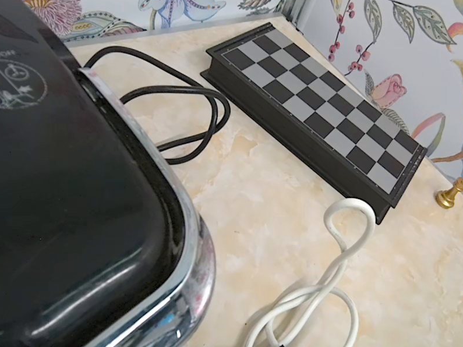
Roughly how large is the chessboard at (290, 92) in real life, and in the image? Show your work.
True span ≈ 31.2 cm
Opposite edges: (228, 41), (405, 188)
Span in the image = √((405 − 228)² + (188 − 41)²) = 230 px
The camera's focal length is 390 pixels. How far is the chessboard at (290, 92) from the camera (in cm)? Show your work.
Depth = focal length × true span ÷ span in the image = 390 × 31.2 ÷ 230 = 52.9 cm
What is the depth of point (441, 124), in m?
0.70
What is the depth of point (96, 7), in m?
0.51
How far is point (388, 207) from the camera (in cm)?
50.4
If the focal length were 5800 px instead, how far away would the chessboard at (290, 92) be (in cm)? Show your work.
Depth = focal length × true span ÷ span in the image = 5800 × 31.2 ÷ 230 = 786.8 cm
